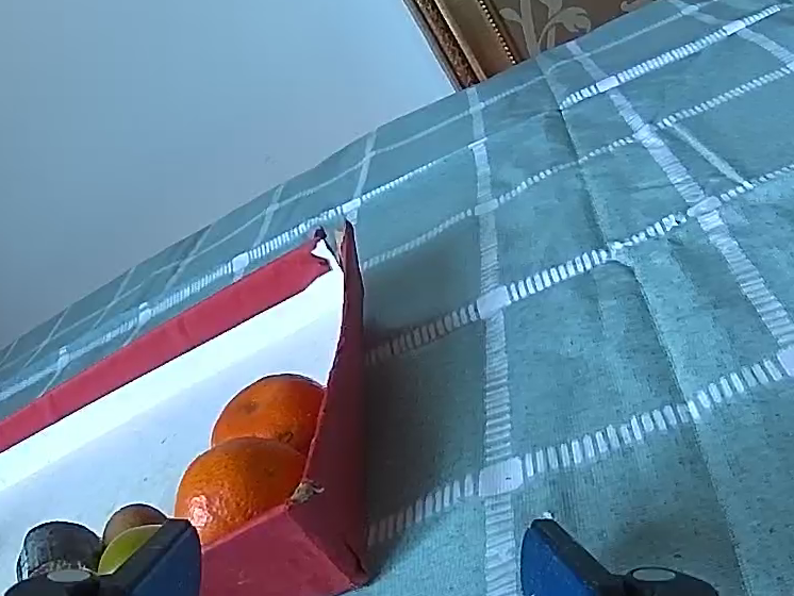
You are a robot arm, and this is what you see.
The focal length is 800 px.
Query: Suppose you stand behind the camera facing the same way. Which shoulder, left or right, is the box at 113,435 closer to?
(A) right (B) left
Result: (B) left
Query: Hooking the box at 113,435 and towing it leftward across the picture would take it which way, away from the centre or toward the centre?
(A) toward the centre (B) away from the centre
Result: (B) away from the centre
